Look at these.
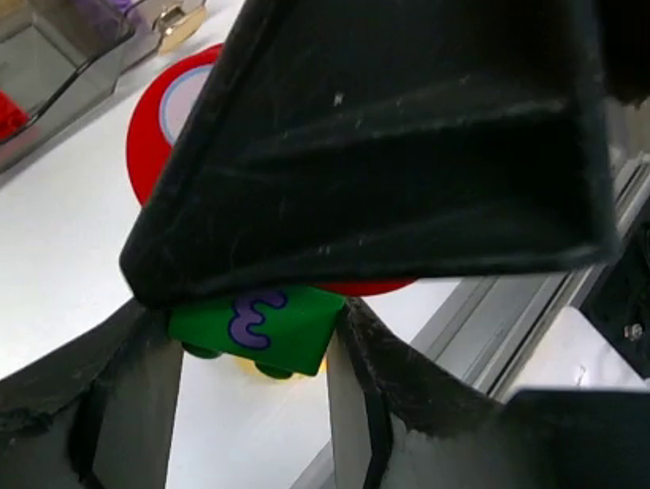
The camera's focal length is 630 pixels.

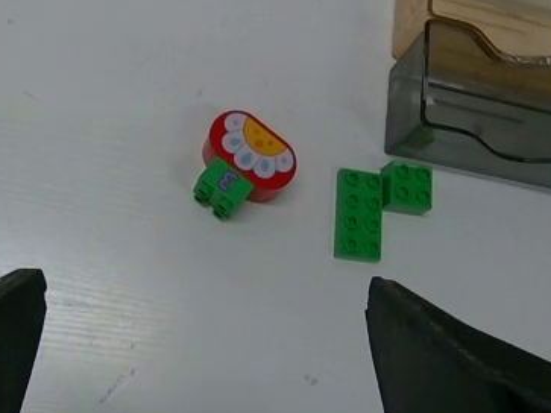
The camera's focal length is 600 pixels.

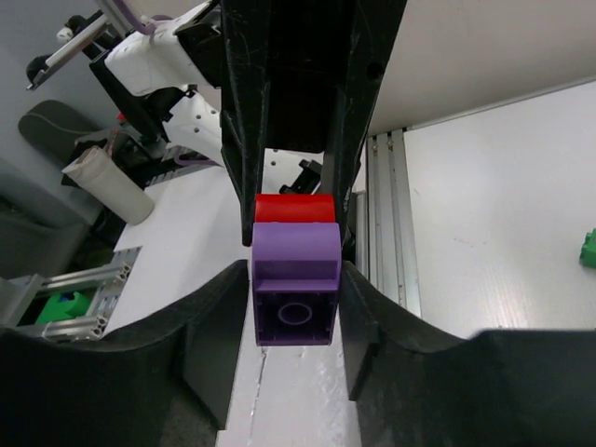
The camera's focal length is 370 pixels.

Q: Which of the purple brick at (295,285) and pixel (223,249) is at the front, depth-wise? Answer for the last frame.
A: The purple brick at (295,285), it seems.
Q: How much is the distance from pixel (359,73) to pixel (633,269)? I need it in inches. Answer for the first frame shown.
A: About 17.8 in, straight-line.
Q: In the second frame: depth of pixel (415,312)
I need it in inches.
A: About 4.6 in.
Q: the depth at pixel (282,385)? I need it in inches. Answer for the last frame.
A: About 18.4 in from the camera.
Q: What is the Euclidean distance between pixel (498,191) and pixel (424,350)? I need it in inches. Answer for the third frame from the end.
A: Estimated: 12.6 in.
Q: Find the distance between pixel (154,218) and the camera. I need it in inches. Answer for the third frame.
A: Pixel (154,218) sits about 34.1 in away.
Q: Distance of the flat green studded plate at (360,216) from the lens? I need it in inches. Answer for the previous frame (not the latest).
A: About 16.7 in.
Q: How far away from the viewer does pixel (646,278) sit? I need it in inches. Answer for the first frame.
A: Maybe 19.0 in.
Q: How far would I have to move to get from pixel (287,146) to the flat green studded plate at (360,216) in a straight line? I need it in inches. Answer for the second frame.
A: I get 2.9 in.
